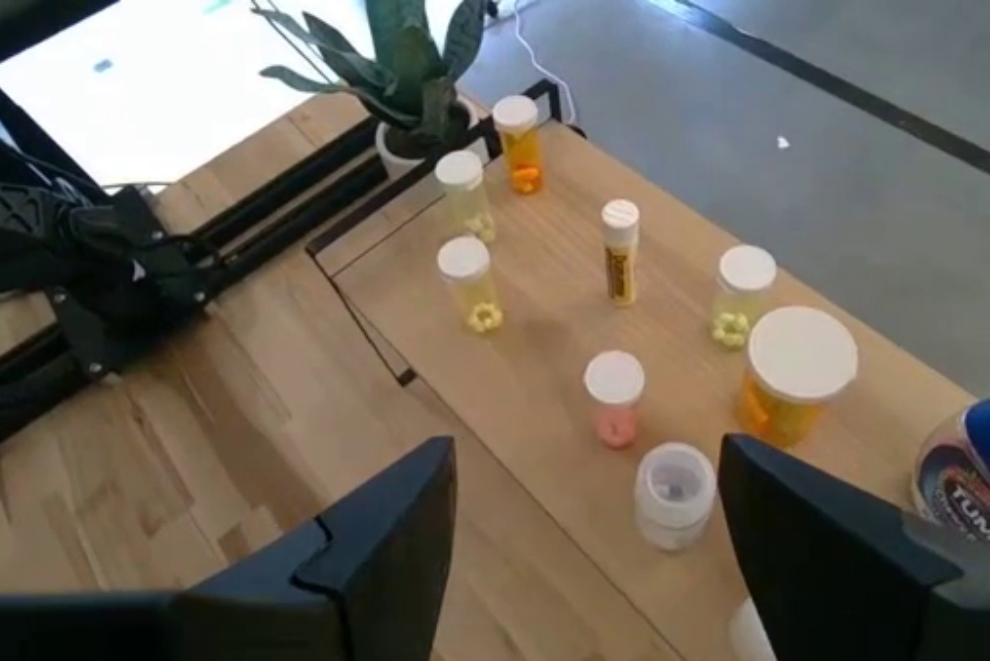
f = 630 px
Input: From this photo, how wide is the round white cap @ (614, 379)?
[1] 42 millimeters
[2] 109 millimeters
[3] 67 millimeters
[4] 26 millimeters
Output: 4
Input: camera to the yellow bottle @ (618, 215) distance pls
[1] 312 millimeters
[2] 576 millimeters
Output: 1
